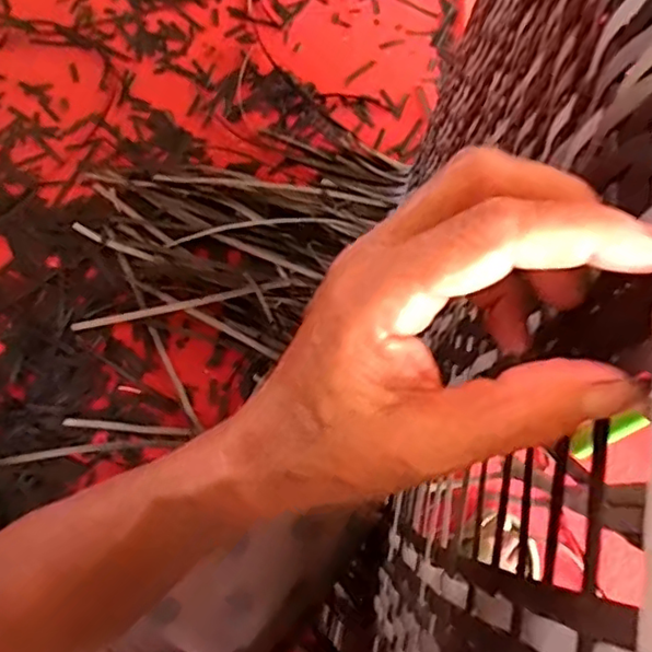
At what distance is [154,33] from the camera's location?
3.244 ft

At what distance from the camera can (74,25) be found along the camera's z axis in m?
0.975

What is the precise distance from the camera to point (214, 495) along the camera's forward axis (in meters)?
0.210

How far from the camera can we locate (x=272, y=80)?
3.196ft

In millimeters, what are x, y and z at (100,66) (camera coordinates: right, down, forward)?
(-353, -404, 966)

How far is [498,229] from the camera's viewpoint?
15.5 centimetres

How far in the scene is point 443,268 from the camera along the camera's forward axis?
0.527ft

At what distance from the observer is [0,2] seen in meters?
0.992

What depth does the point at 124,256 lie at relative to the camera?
2.867 feet

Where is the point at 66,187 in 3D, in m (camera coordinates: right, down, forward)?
(-0.377, -0.201, 0.905)

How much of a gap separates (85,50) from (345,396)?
0.994 m

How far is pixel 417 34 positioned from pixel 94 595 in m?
0.980

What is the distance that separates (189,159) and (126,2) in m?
0.317

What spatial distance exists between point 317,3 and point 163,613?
930 mm

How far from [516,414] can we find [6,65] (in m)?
1.033

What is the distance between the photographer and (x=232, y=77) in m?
0.971

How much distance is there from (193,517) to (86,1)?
101.1 cm

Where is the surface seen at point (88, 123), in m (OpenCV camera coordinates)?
(-0.359, -0.305, 0.936)
